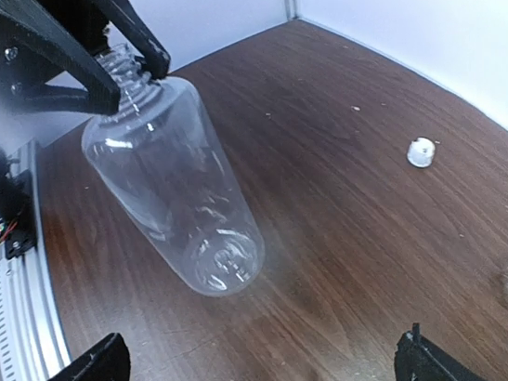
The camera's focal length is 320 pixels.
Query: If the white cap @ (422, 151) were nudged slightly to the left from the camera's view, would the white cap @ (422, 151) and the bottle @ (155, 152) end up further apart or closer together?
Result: closer together
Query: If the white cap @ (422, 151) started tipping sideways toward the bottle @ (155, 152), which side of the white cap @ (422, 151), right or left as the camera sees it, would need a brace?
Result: left
